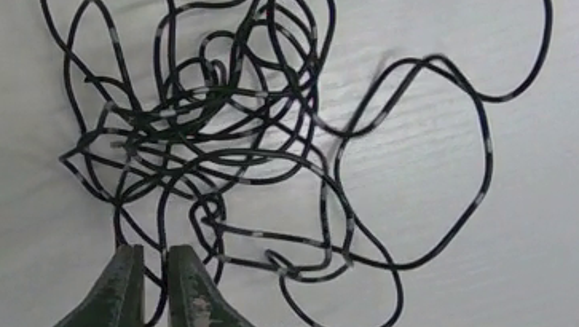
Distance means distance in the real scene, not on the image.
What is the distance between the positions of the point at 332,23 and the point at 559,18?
6.2 centimetres

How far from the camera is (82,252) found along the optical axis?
0.177 metres

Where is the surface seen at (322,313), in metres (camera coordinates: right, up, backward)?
(0.009, -0.043, -0.200)

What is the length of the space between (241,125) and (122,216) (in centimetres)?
4.0

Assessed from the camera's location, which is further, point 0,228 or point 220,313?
point 0,228

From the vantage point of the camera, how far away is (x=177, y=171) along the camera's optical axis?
0.587 ft

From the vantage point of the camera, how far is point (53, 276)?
0.578 feet

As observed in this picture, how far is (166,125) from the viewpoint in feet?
0.574

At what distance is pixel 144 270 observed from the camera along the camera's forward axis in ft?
0.398

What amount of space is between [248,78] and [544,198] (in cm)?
9.3

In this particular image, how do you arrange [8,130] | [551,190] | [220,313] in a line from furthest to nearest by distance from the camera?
1. [551,190]
2. [8,130]
3. [220,313]

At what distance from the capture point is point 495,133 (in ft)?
0.661

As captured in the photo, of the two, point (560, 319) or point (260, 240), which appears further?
point (560, 319)

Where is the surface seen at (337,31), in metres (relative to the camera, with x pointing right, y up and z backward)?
(0.011, 0.034, -0.183)

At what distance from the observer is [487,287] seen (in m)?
0.212

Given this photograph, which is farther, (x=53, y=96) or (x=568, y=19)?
(x=568, y=19)

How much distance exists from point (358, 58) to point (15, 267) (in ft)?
0.346

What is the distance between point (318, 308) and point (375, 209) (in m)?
0.032

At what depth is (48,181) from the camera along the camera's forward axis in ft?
0.559

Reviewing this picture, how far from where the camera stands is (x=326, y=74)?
0.184 m

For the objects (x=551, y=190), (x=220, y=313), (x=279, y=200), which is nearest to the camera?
(x=220, y=313)

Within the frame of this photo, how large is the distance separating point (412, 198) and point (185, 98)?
0.070 meters

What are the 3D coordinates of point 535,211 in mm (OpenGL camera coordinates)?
(68, -14, -211)
